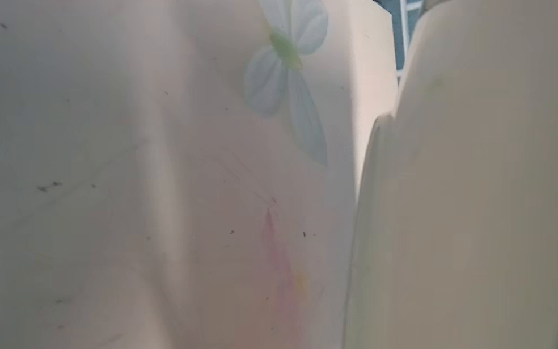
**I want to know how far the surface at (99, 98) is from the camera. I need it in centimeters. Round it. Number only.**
14

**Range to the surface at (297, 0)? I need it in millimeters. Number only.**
246

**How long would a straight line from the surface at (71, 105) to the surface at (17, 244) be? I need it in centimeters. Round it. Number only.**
4

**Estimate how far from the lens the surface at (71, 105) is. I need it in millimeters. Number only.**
132

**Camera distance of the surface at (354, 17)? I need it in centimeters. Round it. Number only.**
32

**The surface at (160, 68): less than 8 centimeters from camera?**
nope

